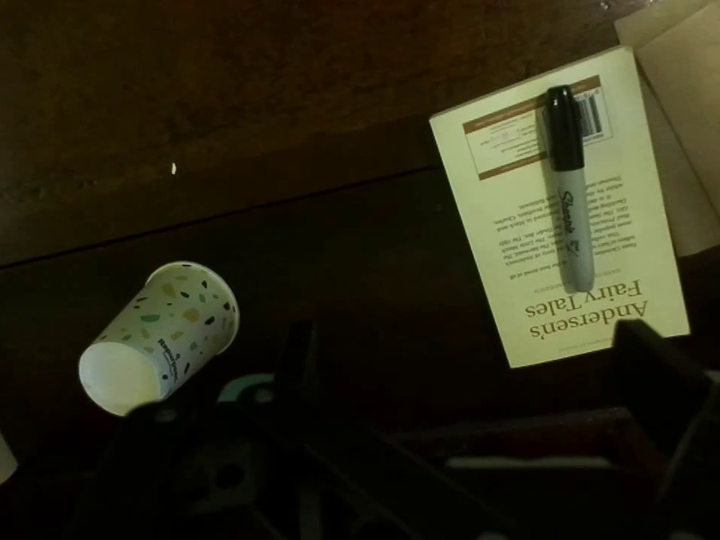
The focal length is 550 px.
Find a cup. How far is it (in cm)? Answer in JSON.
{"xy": [172, 328], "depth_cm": 40.1}
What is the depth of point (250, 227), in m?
0.442
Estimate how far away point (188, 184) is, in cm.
43.9
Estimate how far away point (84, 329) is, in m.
0.510
